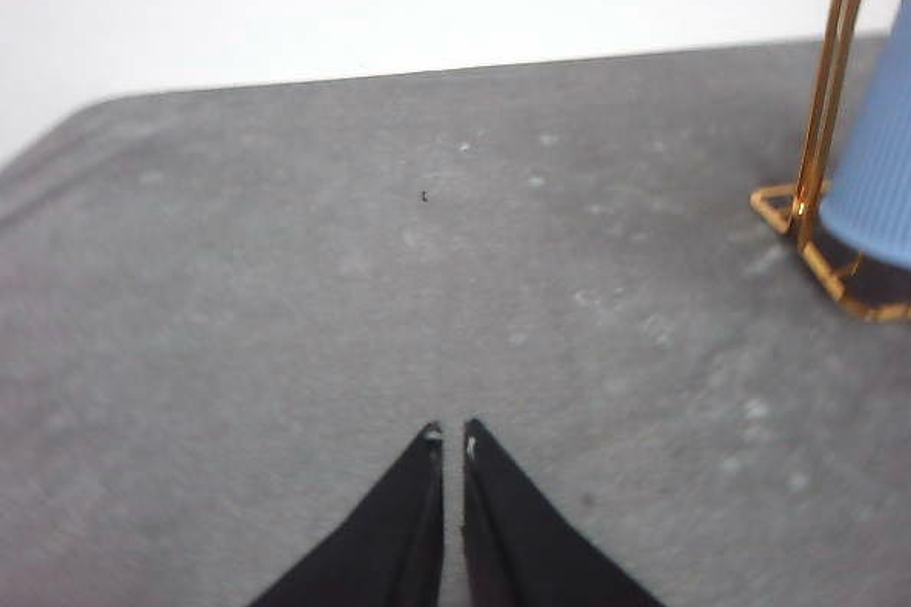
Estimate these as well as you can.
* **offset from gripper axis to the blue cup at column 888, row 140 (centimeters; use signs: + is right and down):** [17.4, -2.4]
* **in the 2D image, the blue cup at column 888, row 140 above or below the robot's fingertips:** above
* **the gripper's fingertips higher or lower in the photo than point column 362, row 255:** lower
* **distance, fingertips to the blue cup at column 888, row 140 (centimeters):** 25.1
